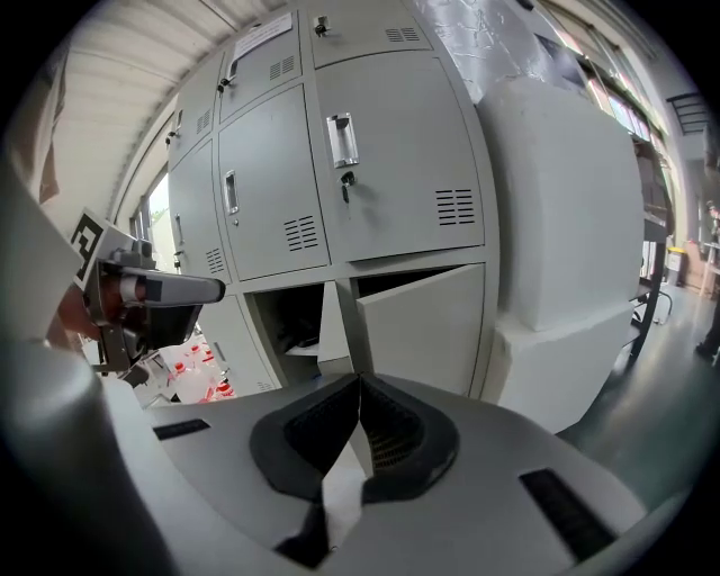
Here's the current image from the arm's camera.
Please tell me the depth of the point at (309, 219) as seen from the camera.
30.8 cm
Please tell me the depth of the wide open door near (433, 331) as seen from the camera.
24.1 cm
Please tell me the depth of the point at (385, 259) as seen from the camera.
30.3 cm
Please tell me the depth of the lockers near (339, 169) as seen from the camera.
25.4 cm
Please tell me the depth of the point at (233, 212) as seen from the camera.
33.1 cm
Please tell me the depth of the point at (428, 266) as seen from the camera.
29.2 cm
